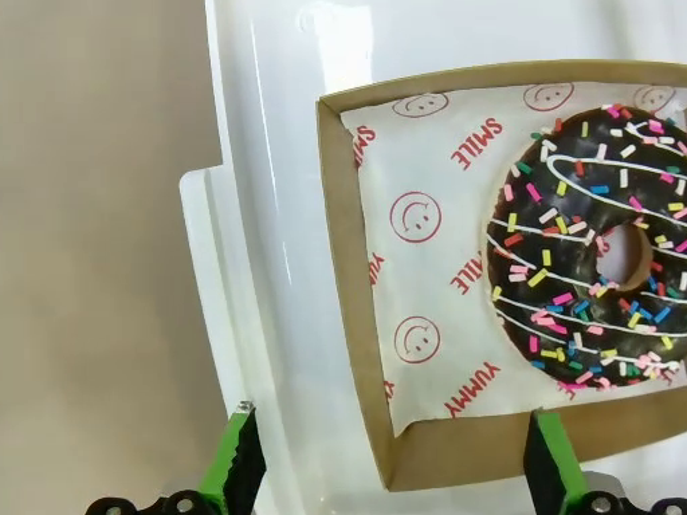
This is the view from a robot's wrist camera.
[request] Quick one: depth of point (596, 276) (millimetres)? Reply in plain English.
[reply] Looking through the camera, point (596, 276) is about 133mm away.
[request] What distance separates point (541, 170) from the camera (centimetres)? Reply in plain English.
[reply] The distance from the camera to point (541, 170) is 13.0cm.
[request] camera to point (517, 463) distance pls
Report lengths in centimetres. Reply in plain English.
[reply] From the lens, point (517, 463) is about 15.4cm away.
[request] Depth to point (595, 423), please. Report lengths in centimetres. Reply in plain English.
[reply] The camera is separated from point (595, 423) by 16.0cm.
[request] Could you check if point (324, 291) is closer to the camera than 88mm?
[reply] No
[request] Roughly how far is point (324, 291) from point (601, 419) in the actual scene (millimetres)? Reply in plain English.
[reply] Measured point to point, point (324, 291) and point (601, 419) are 116mm apart.
